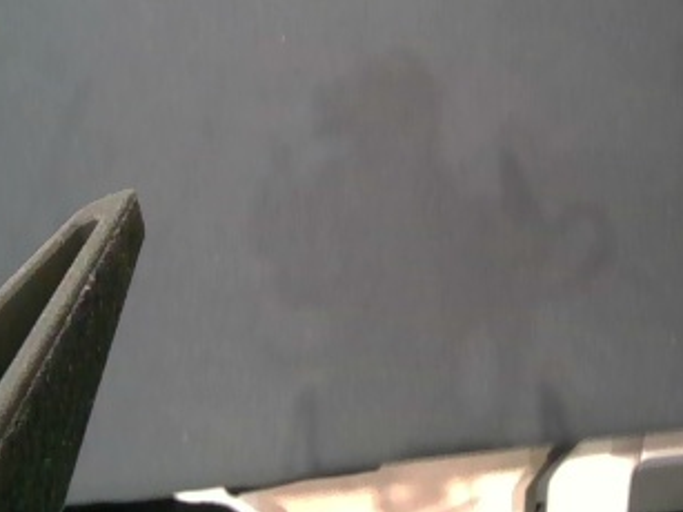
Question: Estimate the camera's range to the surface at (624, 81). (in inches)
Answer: approximately 13.5 inches

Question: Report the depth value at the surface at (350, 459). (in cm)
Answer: approximately 32.3 centimeters

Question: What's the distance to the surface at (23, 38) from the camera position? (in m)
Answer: approximately 0.382 meters

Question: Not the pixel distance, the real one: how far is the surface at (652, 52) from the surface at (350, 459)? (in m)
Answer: approximately 0.242 meters

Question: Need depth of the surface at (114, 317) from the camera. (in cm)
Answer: approximately 11.2 centimeters

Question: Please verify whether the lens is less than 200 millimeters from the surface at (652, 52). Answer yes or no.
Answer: no

